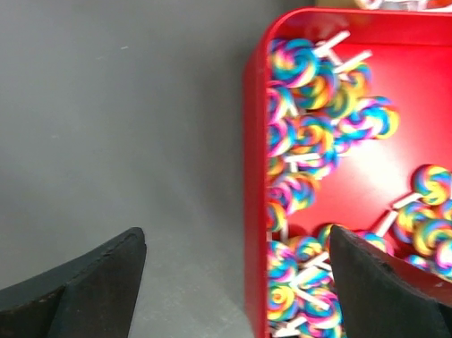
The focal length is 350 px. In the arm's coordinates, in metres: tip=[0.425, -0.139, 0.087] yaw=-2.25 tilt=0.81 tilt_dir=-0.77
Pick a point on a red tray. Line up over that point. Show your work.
Red tray: at (445, 67)
Where the gripper would land: (227, 214)
Gap right in the picture ≈ 0.139 m
Gap up in the picture ≈ 0.092 m
Picture right, in the arm's axes = (cos(yaw), sin(yaw)) = (cos(-2.25), sin(-2.25)) = (-0.628, -0.778)
Picture up, in the arm's axes = (-sin(yaw), cos(yaw)) = (0.778, -0.628)
Move = gap right · picture right + gap up · picture up = 0.139 · (-0.628, -0.778) + 0.092 · (0.778, -0.628) = (-0.016, -0.166) m
Goal = tip + move = (0.425, -0.139) + (-0.016, -0.166) = (0.409, -0.305) m
Length of the move = √((-0.016)² + (-0.166)²) = 0.167 m
Lined up to begin with (within 0.02 m)? 0.167 ≥ 0.02, so no
